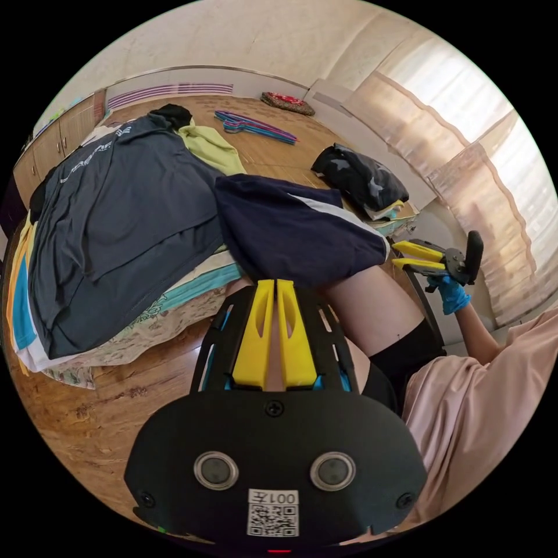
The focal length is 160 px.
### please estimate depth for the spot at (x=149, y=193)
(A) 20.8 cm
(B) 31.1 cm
A

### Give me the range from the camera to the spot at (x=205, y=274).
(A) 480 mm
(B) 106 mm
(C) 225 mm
C

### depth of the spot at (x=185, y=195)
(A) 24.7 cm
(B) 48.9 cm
A

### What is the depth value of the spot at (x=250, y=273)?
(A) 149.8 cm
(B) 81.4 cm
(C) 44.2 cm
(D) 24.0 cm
D

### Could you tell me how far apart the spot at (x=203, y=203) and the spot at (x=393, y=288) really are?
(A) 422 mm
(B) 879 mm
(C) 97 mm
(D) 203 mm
A

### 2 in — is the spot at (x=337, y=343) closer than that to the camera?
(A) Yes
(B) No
B

